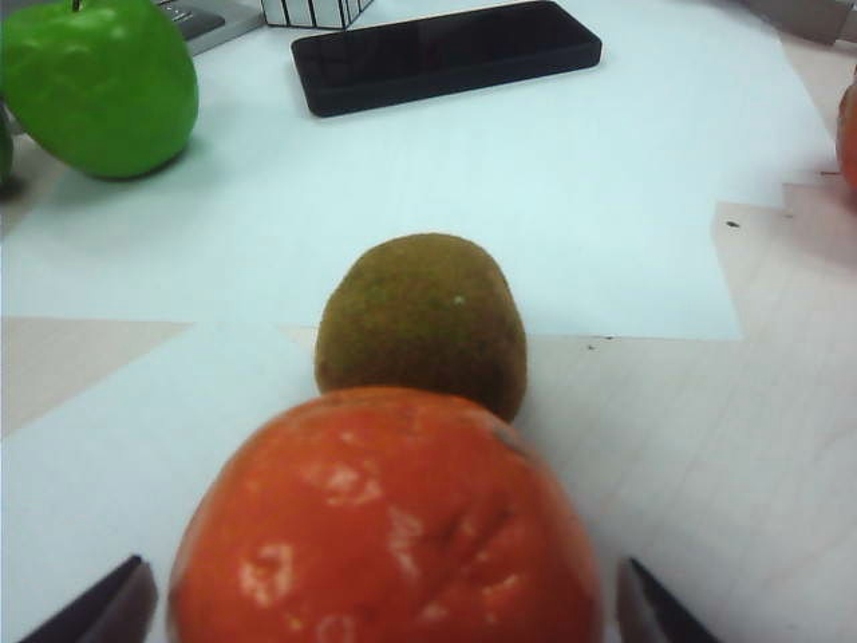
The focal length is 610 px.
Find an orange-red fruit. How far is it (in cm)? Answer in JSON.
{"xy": [387, 529], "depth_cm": 8.1}
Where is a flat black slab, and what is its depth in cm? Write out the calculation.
Location: (446, 54)
Opposite edges: (300, 79), (584, 25)
Apparent size = √((584 − 300)² + (79 − 25)²) = 289 px
Real size ≈ 16.7 cm
Distance = focal length × real size / apparent size = 610 × 16.7 / 289 = 35.2 cm
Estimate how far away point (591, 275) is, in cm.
22.8
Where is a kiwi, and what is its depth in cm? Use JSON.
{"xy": [423, 326], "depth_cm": 14.6}
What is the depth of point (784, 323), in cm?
20.7
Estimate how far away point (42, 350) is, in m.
0.218
